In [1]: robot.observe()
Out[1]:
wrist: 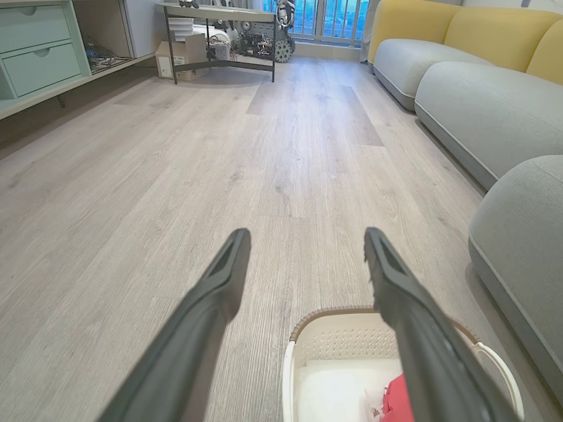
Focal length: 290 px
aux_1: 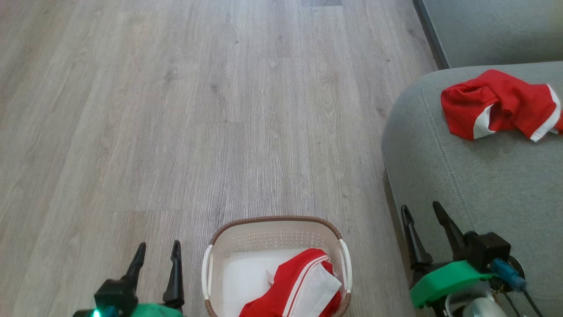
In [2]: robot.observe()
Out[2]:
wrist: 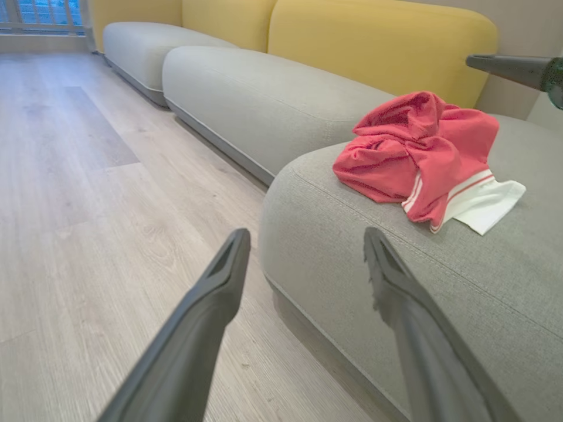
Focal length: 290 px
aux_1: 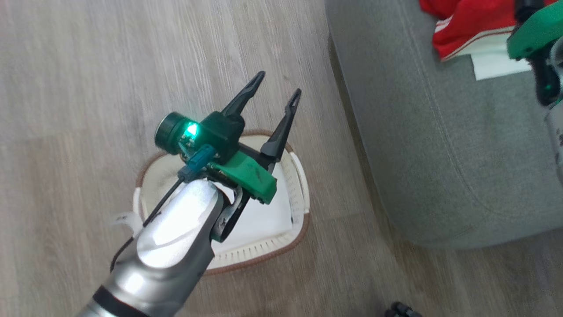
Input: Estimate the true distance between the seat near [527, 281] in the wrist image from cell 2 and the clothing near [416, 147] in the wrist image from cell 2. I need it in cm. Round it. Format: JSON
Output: {"answer_cm": 20}
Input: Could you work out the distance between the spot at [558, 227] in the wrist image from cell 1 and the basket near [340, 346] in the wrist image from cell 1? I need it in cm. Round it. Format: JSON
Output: {"answer_cm": 42}
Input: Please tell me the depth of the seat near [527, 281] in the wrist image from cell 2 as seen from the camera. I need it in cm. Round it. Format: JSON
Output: {"answer_cm": 28}
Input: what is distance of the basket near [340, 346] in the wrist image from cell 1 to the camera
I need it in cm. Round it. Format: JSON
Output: {"answer_cm": 48}
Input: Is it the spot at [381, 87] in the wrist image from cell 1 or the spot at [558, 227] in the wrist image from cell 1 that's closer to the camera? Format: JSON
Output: {"answer": "spot at [558, 227] in the wrist image from cell 1"}
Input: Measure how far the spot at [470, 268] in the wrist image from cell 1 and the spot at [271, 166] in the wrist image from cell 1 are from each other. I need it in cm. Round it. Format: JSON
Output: {"answer_cm": 76}
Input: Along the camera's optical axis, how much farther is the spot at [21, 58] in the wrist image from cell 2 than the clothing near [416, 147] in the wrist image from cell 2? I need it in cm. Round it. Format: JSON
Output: {"answer_cm": 196}
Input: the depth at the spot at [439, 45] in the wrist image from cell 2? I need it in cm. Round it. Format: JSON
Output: {"answer_cm": 94}
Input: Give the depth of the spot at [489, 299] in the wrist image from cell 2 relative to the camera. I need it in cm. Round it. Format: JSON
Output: {"answer_cm": 28}
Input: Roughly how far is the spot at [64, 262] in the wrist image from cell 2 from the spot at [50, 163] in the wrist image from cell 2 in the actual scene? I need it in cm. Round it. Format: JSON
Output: {"answer_cm": 55}
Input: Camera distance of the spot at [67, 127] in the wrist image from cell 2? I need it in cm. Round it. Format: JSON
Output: {"answer_cm": 132}
